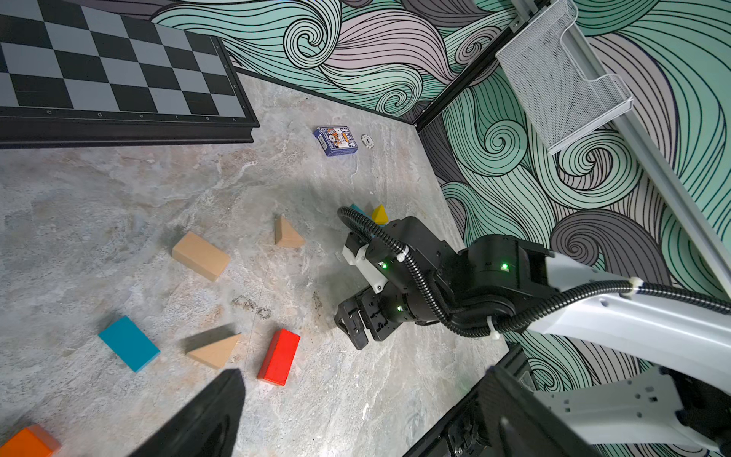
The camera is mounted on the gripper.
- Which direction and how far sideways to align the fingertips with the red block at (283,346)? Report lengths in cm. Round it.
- Left 10 cm.
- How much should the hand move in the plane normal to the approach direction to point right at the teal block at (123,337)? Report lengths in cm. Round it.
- Left 24 cm / down 11 cm.
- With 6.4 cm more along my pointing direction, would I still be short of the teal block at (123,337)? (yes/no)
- Yes.
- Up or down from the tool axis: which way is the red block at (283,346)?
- Down.
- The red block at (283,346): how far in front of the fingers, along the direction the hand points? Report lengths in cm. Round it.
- Approx. 17 cm.
